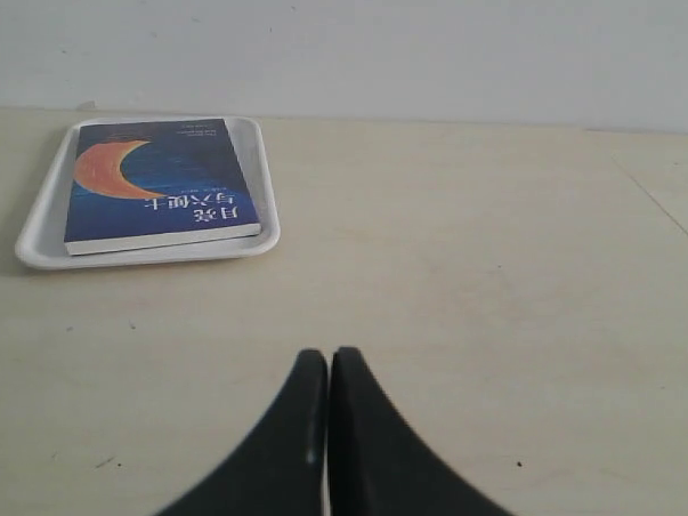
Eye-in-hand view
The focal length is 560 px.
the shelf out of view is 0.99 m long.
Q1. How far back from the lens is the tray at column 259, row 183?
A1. 53.3 centimetres

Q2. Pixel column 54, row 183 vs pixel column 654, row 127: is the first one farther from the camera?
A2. no

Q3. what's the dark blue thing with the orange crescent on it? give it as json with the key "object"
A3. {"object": "book"}

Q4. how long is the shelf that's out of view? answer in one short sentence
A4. the shelf is 0.99 m long.

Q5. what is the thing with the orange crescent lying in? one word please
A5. tray

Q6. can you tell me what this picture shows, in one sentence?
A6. a blue book with an orange crescent moon on its cover lies in a white tray on a pale wooden surface, with dark gripper fingers at the bottom.

